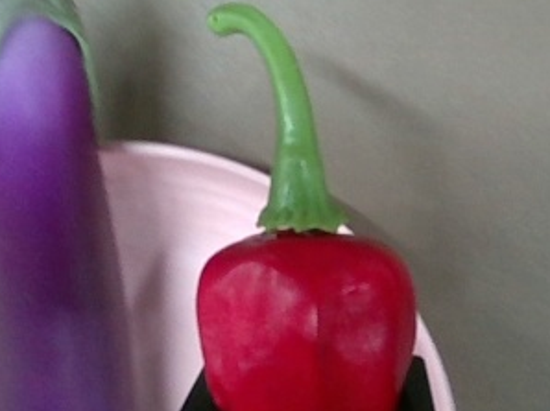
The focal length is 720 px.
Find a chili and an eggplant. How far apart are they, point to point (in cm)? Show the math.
Chili: pixel (303, 386), depth ≈ 12.4 cm
Eggplant: pixel (43, 257), depth ≈ 17.8 cm
Difference in the image plane ≈ 7.1 cm
Depth difference = 17.8 − 12.4 = 5.4 cm
Straight-line distance = √(difference in the image plane² + depth difference²) = √(7.1² + 5.4²) = 8.9 cm
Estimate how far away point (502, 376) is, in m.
0.239
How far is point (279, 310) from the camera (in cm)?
12.5
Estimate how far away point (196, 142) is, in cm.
23.3
